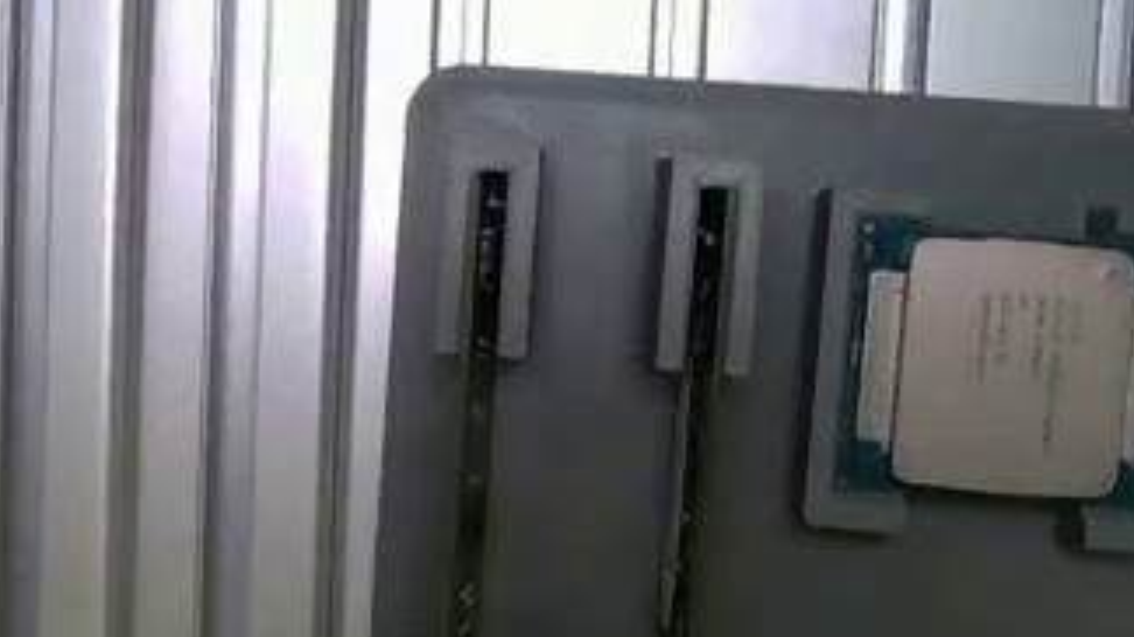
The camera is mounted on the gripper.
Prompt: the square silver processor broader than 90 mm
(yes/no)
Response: no

